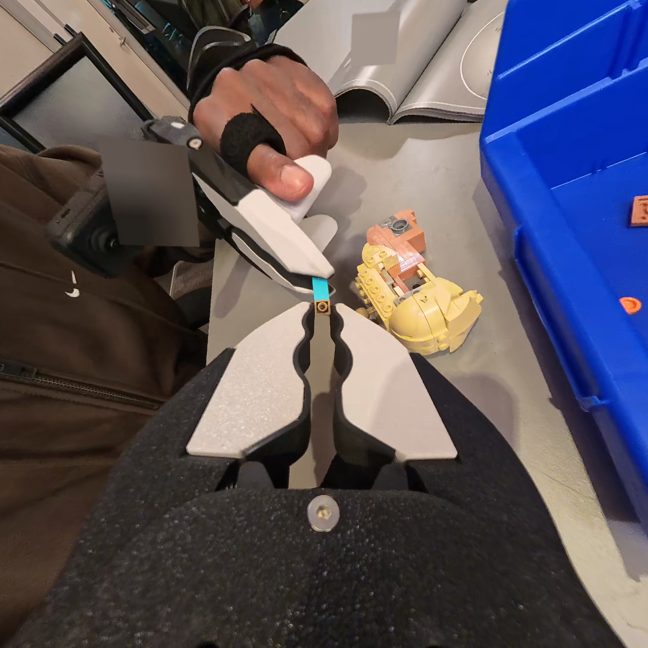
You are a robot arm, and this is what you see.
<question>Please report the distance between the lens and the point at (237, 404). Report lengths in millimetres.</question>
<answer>75 mm.</answer>
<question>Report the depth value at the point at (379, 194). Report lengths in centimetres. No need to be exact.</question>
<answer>24 cm.</answer>
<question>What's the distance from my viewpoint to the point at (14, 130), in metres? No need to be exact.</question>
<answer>0.55 m.</answer>
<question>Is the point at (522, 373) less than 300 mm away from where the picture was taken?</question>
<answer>Yes.</answer>
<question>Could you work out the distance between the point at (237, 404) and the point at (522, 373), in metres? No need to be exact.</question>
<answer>0.15 m.</answer>
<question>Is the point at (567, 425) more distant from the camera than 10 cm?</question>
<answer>Yes.</answer>
